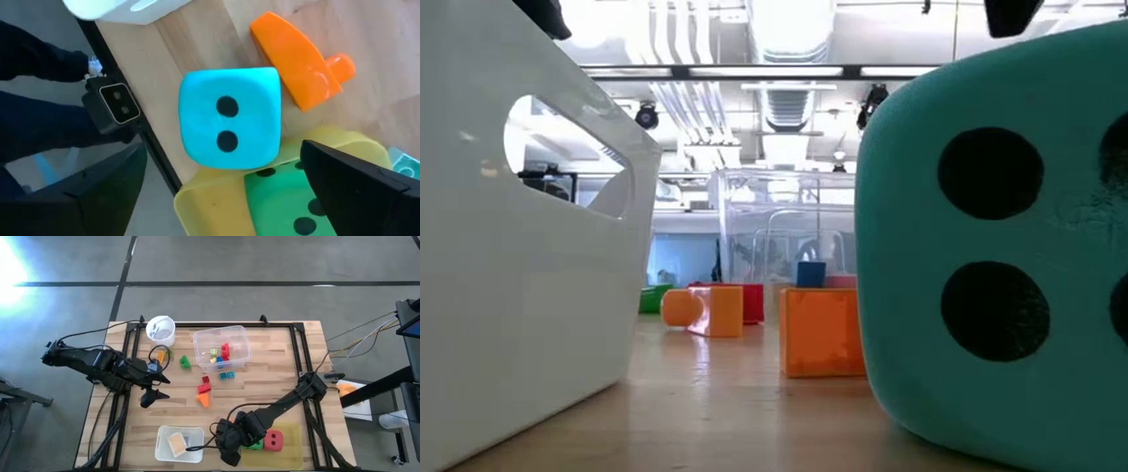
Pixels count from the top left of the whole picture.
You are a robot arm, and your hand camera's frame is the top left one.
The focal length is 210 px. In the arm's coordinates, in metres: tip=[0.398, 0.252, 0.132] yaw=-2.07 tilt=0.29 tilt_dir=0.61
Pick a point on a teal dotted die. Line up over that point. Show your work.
Teal dotted die: pixel (229, 118)
Spot straight below the gripper: (242, 125)
Offset right in the image ≈ -0.010 m
Offset up in the image ≈ 0.005 m
Image right, in the arm's axes = (cos(yaw), sin(yaw)) = (cos(-2.07), sin(-2.07)) = (-0.479, -0.878)
Image up, in the arm's axes = (-sin(yaw), cos(yaw)) = (0.878, -0.479)
Move = offset right * image right + offset up * image up = -0.010 * (-0.479, -0.878) + 0.005 * (0.878, -0.479) = (0.009, 0.006) m
Target = tip + move = (0.398, 0.252) + (0.009, 0.006) = (0.407, 0.258) m
Length of the move = sqrt(0.009^2 + 0.006^2) = 0.011 m
Lined up before the move (within 0.02 m)? 0.011 < 0.02, so yes
